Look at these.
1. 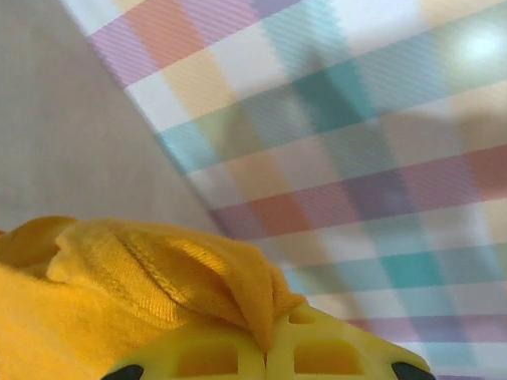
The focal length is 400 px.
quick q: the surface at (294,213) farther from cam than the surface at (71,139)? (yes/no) yes
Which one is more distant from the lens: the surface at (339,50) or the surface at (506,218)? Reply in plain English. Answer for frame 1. It would be the surface at (506,218).
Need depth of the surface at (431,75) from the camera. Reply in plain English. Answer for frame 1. Its depth is about 18.0 in.
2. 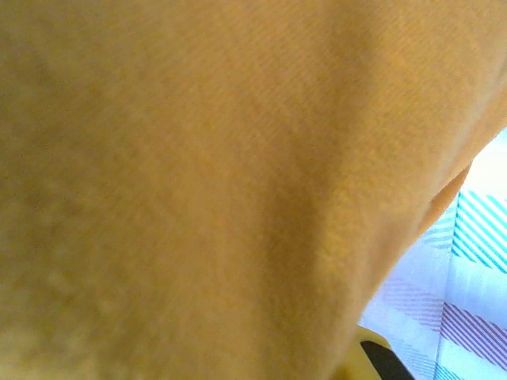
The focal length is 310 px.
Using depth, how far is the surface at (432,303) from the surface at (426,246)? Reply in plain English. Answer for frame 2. My estimate is 4.5 in.
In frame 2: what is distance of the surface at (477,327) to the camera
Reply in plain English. That's 13.6 in.
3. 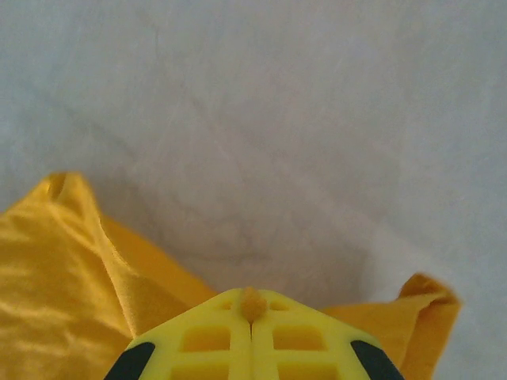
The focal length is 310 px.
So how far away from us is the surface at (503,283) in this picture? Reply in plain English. 7.4 in from the camera.
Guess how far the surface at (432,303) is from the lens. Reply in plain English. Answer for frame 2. Depth: 12.7 in.
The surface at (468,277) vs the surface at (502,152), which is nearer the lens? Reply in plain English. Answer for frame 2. It's the surface at (502,152).
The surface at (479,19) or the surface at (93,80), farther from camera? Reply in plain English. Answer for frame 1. That would be the surface at (93,80).
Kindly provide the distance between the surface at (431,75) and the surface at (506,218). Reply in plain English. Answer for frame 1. About 9.9 in apart.
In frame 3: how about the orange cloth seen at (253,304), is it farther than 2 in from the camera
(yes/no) yes
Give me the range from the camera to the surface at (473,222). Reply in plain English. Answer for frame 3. Looks like 7.4 in.
